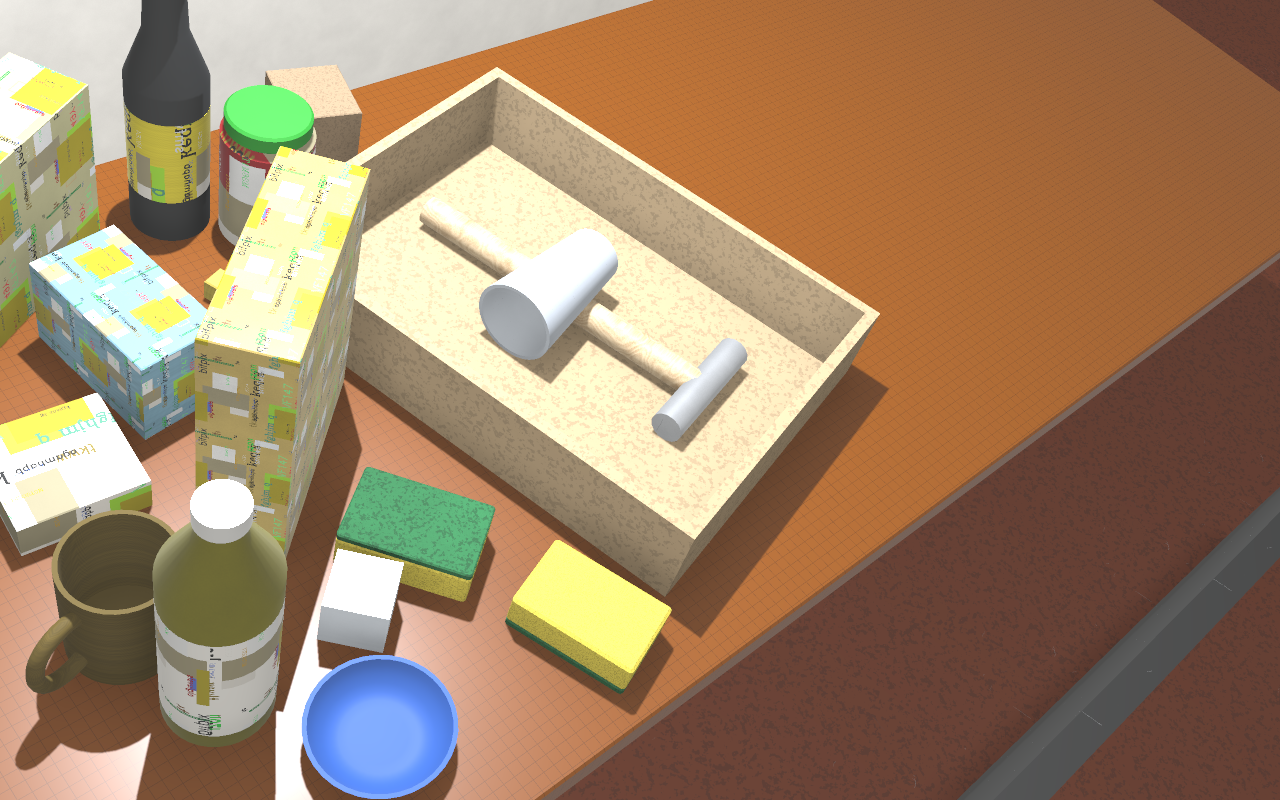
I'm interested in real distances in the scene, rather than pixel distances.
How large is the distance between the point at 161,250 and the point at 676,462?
17.07 inches

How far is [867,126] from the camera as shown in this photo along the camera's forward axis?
1.356 metres

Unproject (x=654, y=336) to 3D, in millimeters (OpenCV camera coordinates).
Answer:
(12, -53, 1077)

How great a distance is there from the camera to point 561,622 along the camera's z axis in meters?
0.848

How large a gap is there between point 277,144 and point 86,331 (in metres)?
0.193

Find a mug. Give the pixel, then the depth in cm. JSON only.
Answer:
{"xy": [105, 580], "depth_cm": 80.5}

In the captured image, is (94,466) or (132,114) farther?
(132,114)

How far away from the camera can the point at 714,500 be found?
890 mm

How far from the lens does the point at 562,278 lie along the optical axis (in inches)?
39.53

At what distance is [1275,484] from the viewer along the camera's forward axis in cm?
207.9

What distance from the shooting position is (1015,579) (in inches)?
71.40

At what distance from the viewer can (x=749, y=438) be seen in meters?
1.032

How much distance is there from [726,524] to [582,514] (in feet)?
0.397

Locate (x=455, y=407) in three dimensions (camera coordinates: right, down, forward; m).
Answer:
(-0.133, 0.005, 0.930)

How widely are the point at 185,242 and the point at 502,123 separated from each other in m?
0.301

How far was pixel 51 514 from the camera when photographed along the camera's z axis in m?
0.808

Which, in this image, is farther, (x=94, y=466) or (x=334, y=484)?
(x=334, y=484)

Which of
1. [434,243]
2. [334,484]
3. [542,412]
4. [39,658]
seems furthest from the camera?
[434,243]
